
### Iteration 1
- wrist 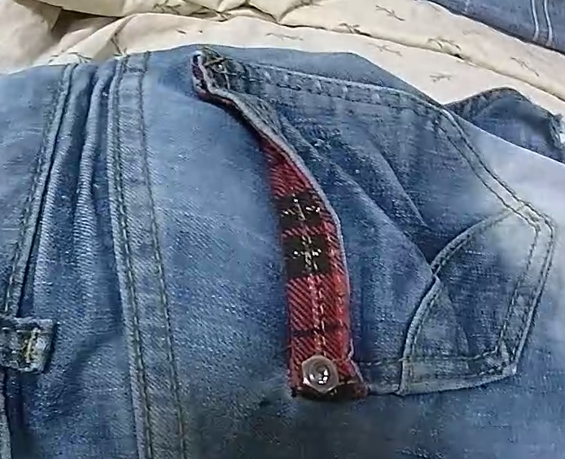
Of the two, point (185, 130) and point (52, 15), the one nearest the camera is point (185, 130).
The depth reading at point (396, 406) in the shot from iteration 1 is 117 mm.

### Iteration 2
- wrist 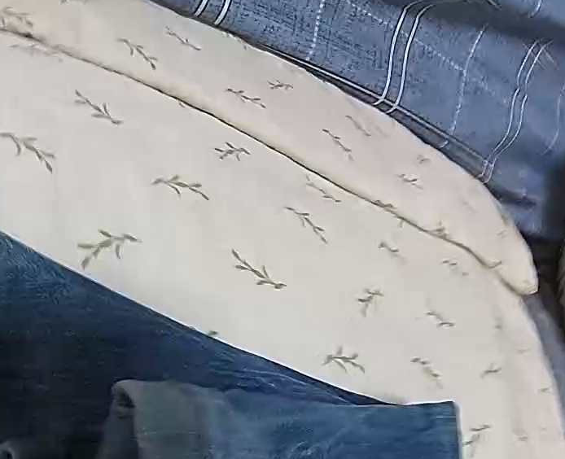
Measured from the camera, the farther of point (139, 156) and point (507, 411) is point (507, 411).
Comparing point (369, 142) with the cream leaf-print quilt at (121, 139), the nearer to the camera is the cream leaf-print quilt at (121, 139).
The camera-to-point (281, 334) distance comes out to 201 mm.

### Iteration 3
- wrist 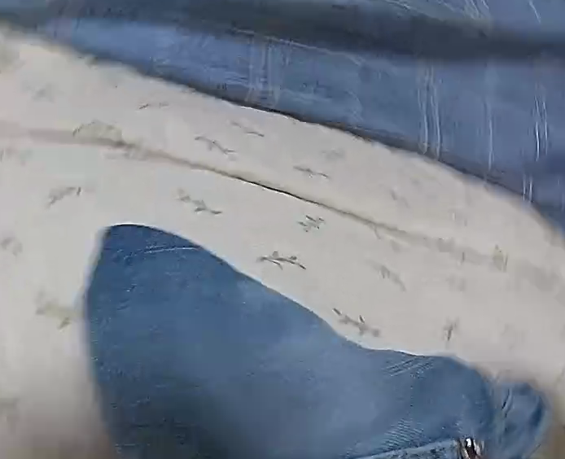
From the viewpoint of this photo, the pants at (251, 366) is 126 mm away.

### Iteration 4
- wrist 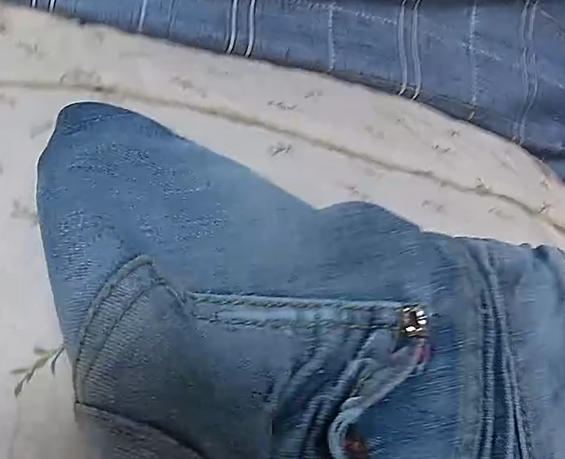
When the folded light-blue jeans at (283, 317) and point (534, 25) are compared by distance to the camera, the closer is the folded light-blue jeans at (283, 317).
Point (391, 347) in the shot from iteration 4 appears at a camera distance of 141 mm.
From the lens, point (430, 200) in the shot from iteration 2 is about 367 mm away.
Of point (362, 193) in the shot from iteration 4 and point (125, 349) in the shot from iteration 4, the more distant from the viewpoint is point (362, 193) in the shot from iteration 4.
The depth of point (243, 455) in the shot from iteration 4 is 100 mm.
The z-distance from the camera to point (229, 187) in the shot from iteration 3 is 287 mm.
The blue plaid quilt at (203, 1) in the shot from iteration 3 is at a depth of 334 mm.
